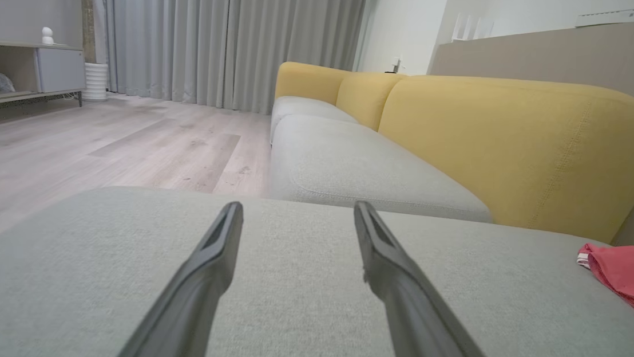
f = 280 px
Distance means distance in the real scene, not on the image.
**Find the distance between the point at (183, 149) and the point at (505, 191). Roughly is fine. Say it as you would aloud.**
One hundred seventy-three centimetres.

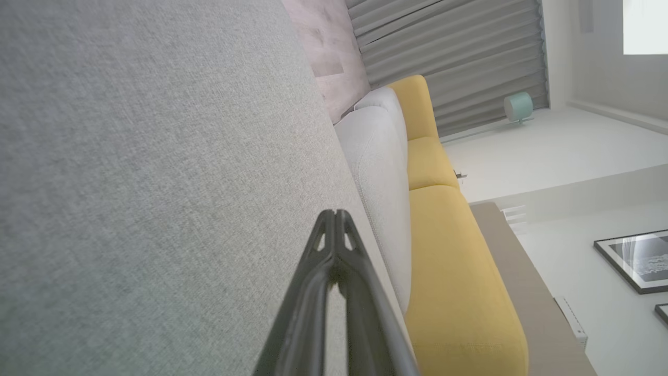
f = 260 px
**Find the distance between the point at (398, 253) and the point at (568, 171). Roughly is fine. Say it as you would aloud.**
One hundred eighty-one centimetres.

